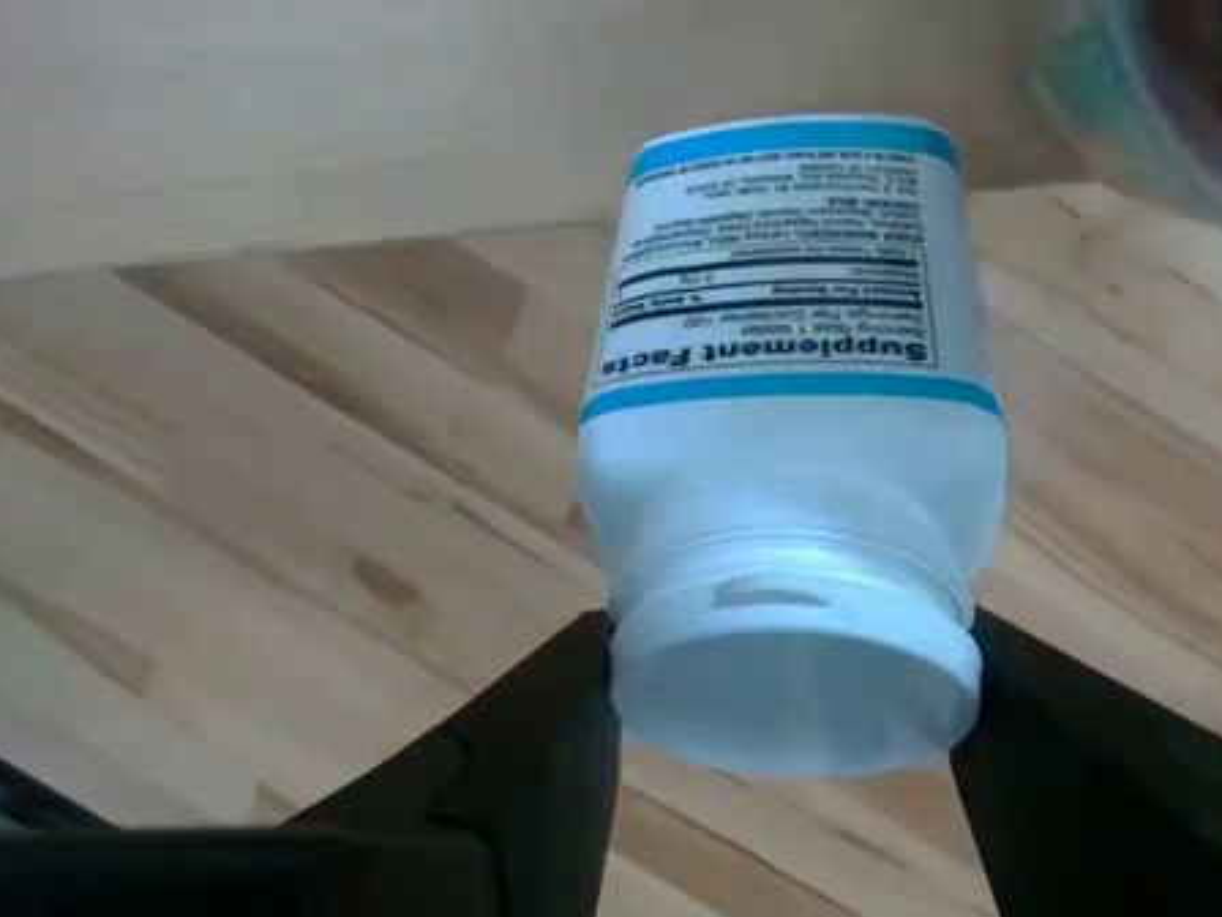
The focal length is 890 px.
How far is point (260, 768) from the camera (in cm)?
44.9
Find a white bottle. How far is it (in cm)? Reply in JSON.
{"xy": [792, 446], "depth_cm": 8.7}
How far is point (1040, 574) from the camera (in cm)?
32.1
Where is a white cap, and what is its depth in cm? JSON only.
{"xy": [792, 672], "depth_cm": 8.2}
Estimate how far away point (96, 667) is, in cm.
44.9
